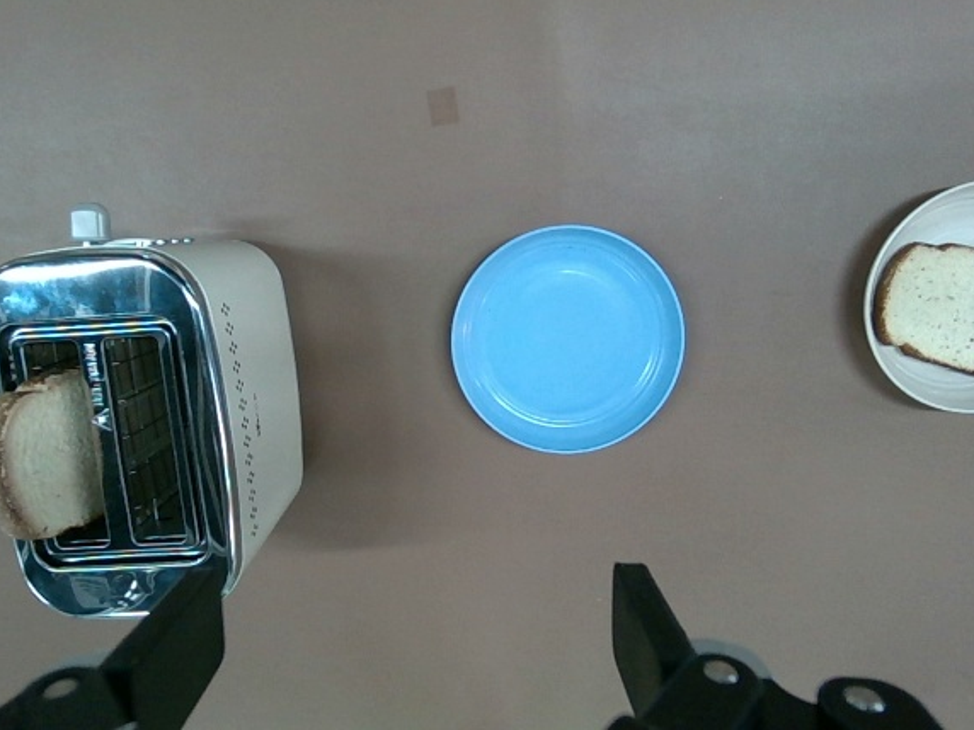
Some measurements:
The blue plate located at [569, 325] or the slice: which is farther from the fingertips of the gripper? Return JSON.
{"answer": "blue plate"}
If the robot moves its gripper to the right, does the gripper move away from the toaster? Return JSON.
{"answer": true}
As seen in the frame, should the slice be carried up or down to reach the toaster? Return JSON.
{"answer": "up"}
